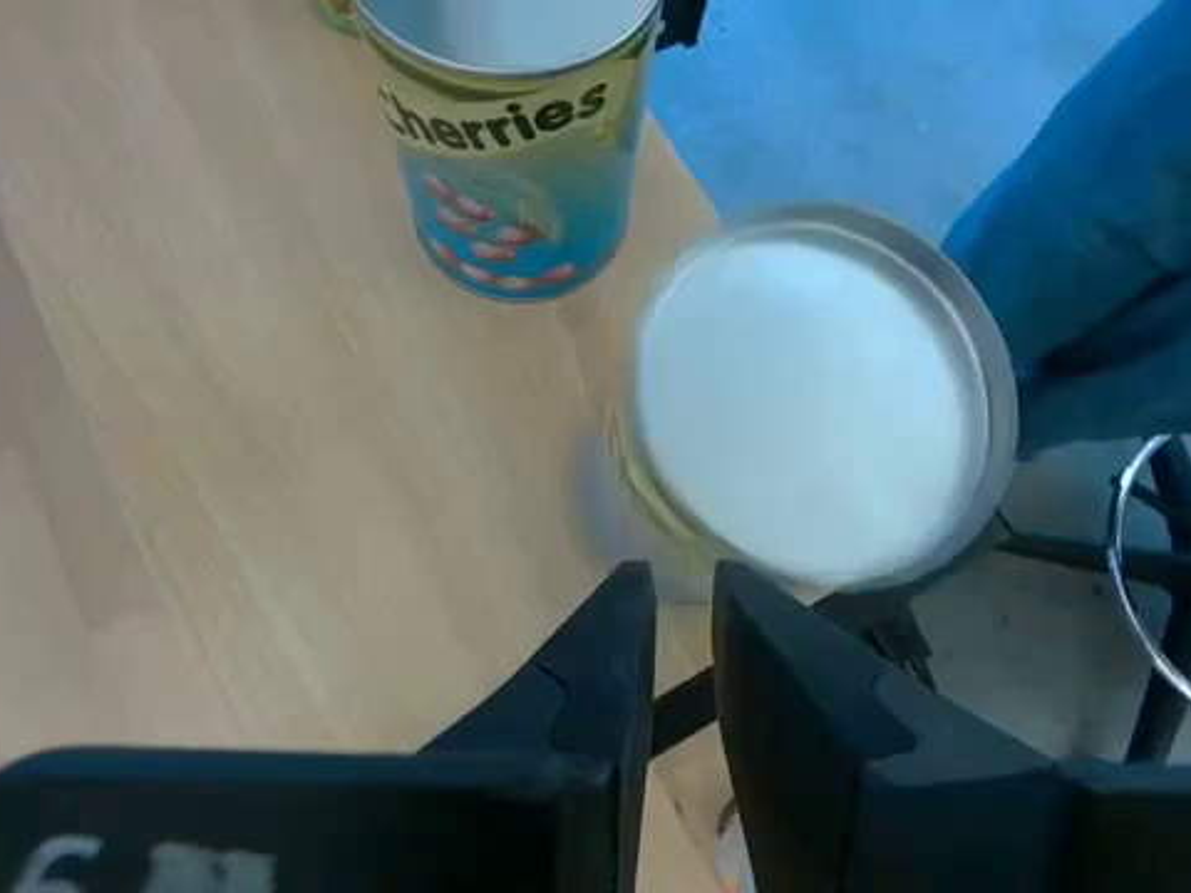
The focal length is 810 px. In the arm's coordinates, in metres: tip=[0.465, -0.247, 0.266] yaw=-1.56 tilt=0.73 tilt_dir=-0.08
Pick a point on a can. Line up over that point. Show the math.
Can: at (807, 457)
Spot straight below the gripper: (610, 685)
Gap right in the picture ≈ 0.027 m
Gap up in the picture ≈ 0.029 m
Picture right, in the arm's axes = (cos(yaw), sin(yaw)) = (cos(-1.56), sin(-1.56)) = (0.011, -1.000)
Picture up, in the arm's axes = (-sin(yaw), cos(yaw)) = (1.000, 0.011)
Move = gap right * picture right + gap up * picture up = 0.027 * (0.011, -1.000) + 0.029 * (1.000, 0.011) = (0.029, -0.027) m
Target = tip + move = (0.465, -0.247) + (0.029, -0.027) = (0.494, -0.274) m
Length of the move = sqrt(0.029^2 + (-0.027)^2) = 0.040 m
Lined up to begin with (within 0.02 m)? 0.040 >= 0.02, so no
